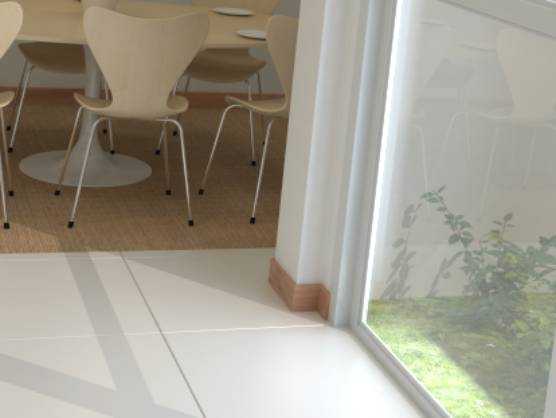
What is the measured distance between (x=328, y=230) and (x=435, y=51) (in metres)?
0.92

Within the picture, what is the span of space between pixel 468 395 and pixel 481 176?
602mm

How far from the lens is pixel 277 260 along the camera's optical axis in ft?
14.5

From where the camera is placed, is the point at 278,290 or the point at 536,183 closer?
the point at 536,183

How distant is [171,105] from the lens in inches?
202

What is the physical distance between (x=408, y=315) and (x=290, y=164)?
0.83 metres

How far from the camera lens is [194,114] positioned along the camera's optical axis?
277 inches

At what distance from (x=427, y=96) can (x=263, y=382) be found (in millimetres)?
987

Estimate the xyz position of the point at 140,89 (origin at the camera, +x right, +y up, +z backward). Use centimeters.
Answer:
(-56, 48, -483)

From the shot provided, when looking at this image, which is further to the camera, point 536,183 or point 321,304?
point 321,304

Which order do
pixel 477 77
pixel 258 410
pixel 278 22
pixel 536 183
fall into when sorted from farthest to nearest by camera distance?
1. pixel 278 22
2. pixel 258 410
3. pixel 477 77
4. pixel 536 183

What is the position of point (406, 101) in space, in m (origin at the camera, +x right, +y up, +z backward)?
(0.40, 0.33, -3.71)

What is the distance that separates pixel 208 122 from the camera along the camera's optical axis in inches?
271

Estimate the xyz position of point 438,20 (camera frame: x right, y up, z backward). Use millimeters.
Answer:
(476, 553, -3479)

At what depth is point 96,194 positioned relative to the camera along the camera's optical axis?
17.6ft

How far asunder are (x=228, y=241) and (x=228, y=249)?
12 cm

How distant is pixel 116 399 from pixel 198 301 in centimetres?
79

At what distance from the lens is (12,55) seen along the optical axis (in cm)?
679

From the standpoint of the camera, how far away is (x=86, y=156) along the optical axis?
16.0 ft

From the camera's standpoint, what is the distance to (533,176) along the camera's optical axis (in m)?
2.98

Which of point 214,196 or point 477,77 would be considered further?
point 214,196

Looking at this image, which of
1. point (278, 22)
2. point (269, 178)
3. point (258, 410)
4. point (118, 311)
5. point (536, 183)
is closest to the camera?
point (536, 183)

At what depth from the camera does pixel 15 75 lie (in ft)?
22.4
